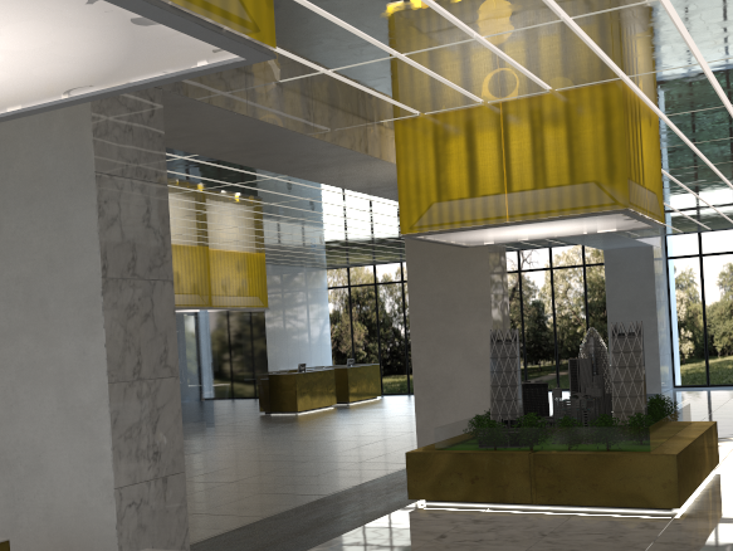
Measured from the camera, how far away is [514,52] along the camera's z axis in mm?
13989

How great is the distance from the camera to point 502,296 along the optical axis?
2365 centimetres

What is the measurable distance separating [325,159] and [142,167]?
249 inches

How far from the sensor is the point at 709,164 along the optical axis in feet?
87.7

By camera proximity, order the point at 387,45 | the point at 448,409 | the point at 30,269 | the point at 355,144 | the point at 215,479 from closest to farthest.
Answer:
the point at 30,269, the point at 387,45, the point at 355,144, the point at 215,479, the point at 448,409

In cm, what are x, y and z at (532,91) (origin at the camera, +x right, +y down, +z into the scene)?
(213, -250, 1639)

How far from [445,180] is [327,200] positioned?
30.8ft

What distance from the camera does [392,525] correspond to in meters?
15.7

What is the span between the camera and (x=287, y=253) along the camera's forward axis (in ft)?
133

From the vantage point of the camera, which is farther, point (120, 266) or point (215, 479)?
point (215, 479)

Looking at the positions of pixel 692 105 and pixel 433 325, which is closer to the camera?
pixel 692 105

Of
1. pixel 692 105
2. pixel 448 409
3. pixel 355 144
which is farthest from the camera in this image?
pixel 448 409

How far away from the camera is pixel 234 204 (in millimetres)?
25288

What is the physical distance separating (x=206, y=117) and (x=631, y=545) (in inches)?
282

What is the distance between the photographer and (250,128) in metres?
13.9

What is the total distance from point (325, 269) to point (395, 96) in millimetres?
35726

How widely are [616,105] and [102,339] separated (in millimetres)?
8972

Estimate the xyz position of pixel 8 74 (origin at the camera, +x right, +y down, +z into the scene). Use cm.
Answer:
(-182, -108, 548)

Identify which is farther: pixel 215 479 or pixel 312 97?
pixel 215 479

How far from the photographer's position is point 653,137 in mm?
18842

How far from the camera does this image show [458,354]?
23021 millimetres

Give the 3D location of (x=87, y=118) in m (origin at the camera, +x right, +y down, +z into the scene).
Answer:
(-2.55, -1.51, 10.02)

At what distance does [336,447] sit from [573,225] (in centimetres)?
1104
